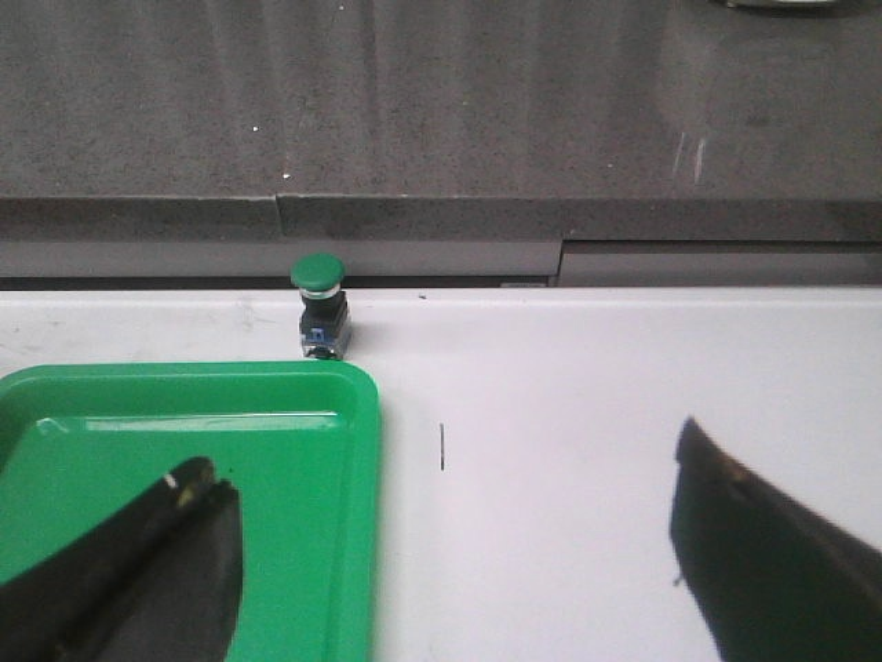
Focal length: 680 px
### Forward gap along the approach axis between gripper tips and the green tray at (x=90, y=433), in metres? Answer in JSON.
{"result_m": 0.30}

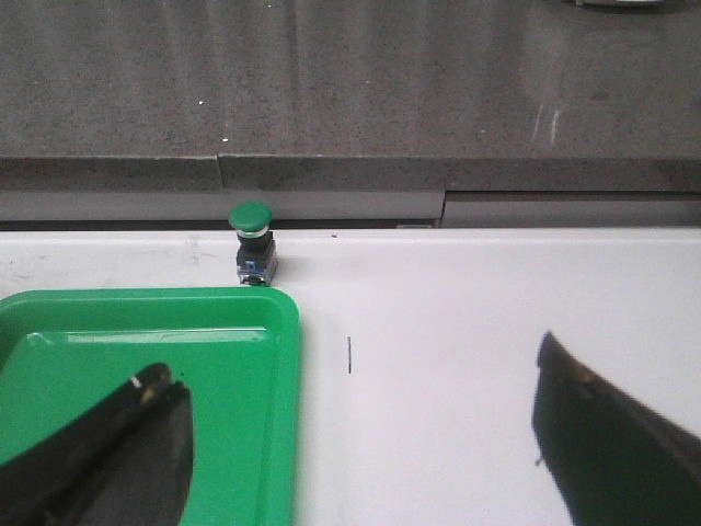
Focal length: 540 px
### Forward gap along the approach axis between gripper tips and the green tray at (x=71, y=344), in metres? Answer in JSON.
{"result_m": 0.30}

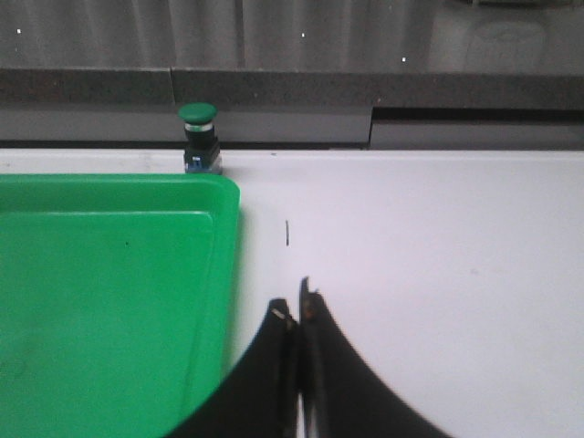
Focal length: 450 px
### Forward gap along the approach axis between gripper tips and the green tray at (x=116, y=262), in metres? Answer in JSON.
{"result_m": 0.22}

